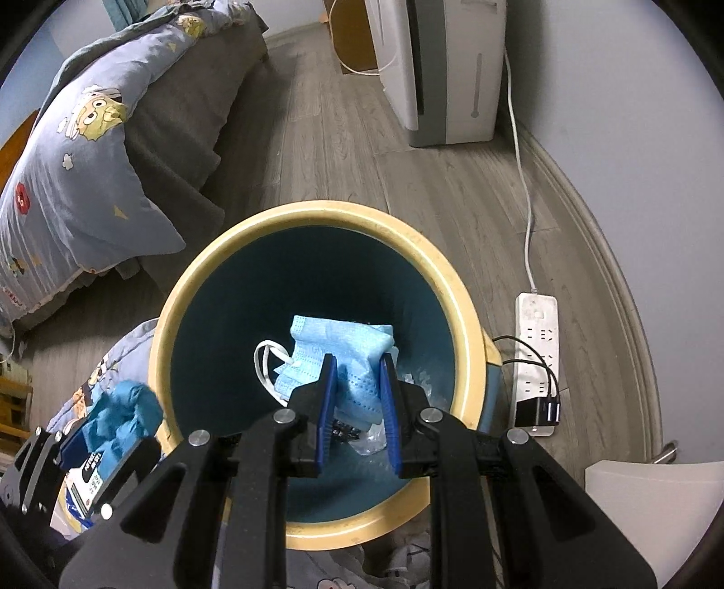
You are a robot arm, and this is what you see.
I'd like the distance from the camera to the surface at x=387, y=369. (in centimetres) I'd estimate 10.7 cm.
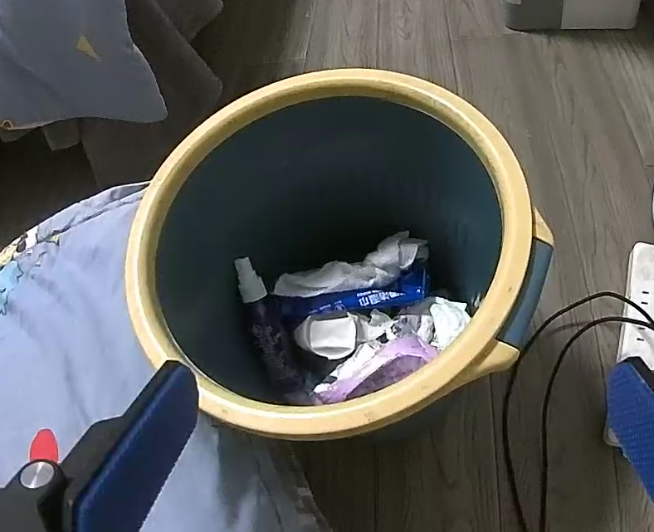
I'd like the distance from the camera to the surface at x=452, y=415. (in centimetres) I'd estimate 48.4 cm.
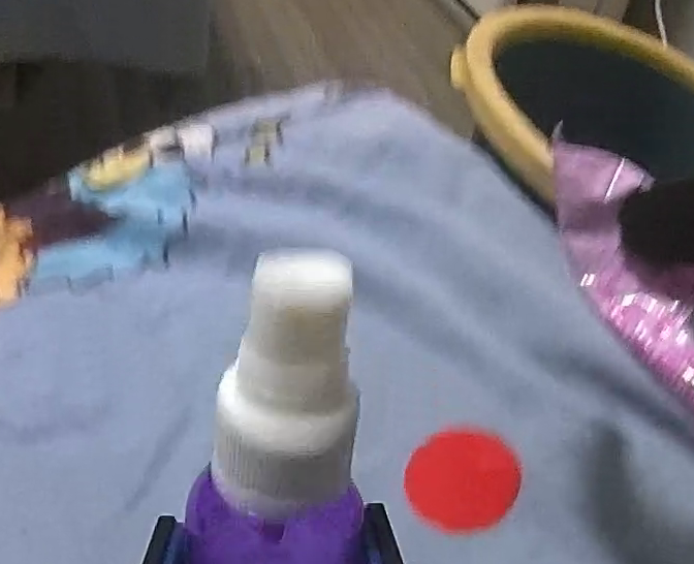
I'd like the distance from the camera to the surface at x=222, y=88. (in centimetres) I'd estimate 74.6 cm.
